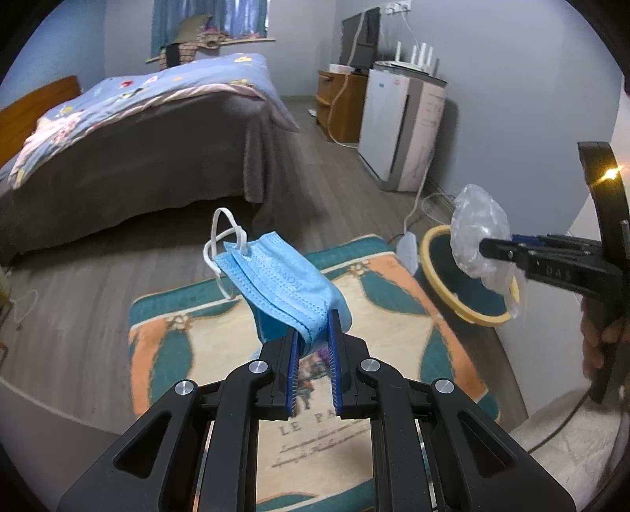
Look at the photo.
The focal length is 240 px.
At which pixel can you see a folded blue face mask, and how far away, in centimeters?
(283, 284), 13cm
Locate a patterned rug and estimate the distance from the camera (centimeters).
(394, 334), 35cm
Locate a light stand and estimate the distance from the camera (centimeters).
Not found.
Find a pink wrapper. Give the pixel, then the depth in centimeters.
No pink wrapper in this image.
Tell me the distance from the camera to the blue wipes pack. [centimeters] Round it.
Not in the image.
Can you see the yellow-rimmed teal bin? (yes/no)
Yes.
